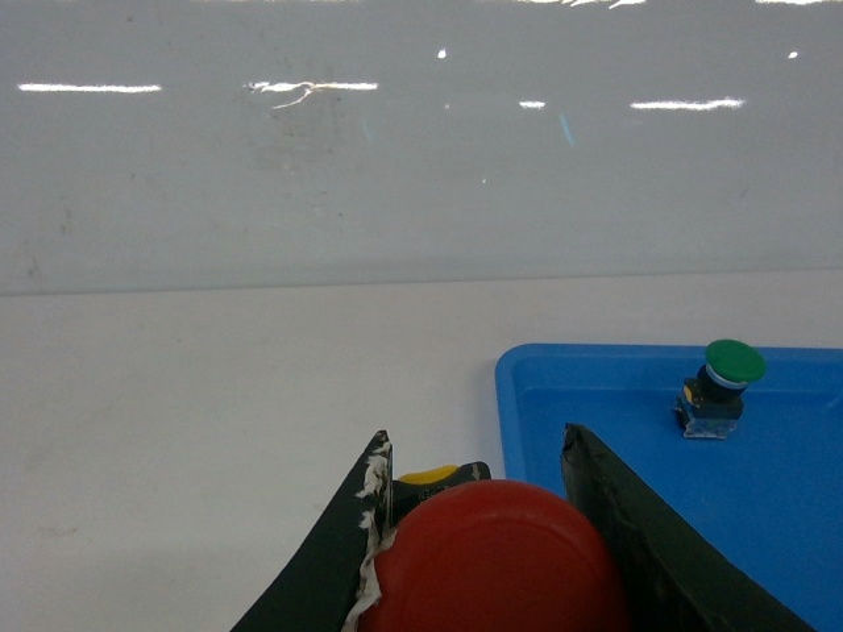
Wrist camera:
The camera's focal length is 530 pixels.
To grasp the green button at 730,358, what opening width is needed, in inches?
1.5 in wide.
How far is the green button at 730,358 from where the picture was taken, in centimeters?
Estimated at 35.5 cm.
